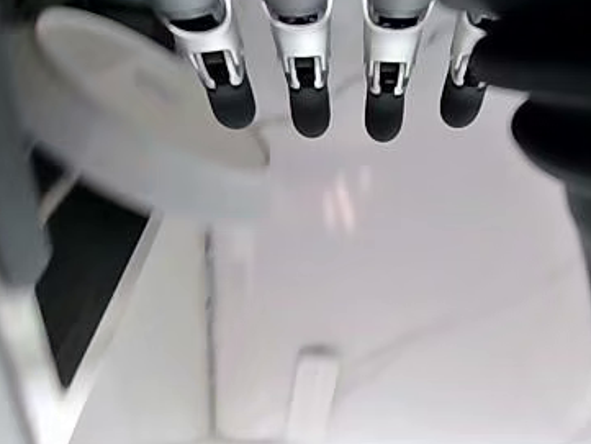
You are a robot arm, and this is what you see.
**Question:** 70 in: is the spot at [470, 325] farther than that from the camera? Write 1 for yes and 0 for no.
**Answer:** 0

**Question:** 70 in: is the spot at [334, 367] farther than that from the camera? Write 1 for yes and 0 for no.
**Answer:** 0

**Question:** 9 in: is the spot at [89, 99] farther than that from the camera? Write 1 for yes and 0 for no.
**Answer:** 1

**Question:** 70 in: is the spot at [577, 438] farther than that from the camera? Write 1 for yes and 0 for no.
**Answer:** 0

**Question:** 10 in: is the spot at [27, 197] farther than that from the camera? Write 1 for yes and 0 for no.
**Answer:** 0

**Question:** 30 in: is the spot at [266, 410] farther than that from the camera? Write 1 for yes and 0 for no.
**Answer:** 1

